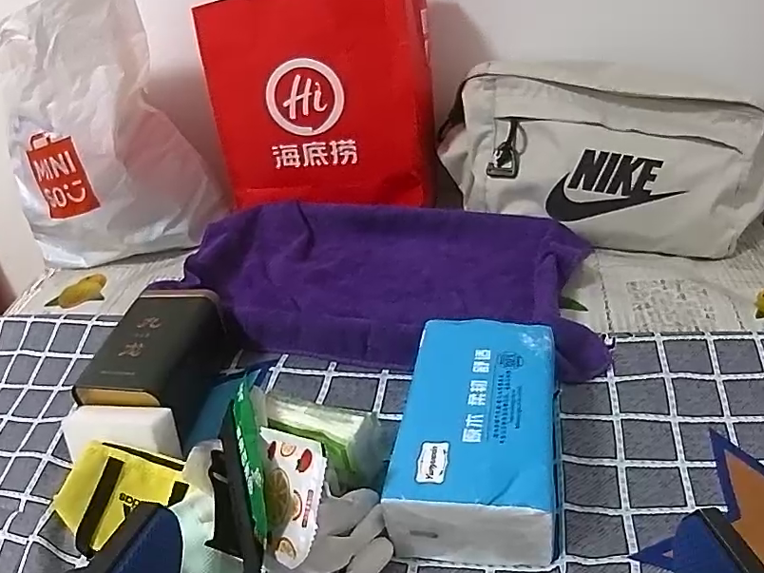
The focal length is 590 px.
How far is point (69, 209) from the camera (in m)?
0.56
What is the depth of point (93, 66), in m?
0.48
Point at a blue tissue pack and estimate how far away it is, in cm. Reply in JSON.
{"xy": [469, 490], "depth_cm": 28.6}
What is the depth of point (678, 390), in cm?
40.2
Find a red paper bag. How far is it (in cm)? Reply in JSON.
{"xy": [316, 74], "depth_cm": 54.3}
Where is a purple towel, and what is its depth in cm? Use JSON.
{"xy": [348, 284], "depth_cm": 54.6}
